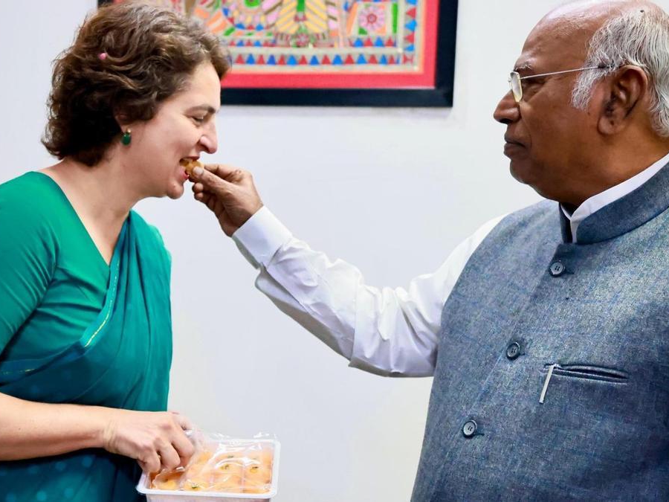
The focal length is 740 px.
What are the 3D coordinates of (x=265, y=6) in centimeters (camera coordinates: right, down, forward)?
(-18, -63, 191)

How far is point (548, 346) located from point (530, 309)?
8 cm

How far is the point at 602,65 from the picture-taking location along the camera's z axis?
1089mm

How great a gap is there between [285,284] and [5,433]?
0.57 meters

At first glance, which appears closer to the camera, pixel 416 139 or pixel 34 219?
pixel 34 219

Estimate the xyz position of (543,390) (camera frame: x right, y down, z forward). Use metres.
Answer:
(0.30, 0.20, 1.06)

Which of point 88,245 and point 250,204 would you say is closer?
point 88,245

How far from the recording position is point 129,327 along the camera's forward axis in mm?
1194

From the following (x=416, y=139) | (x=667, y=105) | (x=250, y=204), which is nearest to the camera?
(x=667, y=105)

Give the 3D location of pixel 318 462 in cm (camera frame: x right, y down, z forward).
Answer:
(-4, 57, 200)

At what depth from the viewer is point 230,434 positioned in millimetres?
2032

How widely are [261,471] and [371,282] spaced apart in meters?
0.89

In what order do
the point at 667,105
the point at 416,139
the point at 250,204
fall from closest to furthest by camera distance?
the point at 667,105 < the point at 250,204 < the point at 416,139

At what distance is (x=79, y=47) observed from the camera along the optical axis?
4.05 feet

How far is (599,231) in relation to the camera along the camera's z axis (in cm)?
112

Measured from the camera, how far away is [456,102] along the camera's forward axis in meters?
1.86

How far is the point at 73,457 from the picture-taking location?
1.13m

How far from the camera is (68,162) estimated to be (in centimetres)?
126

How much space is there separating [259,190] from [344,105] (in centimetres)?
32

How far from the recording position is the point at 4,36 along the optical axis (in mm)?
2048

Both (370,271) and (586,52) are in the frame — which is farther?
(370,271)

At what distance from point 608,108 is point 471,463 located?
0.57 meters

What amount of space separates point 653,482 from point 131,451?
0.74 m
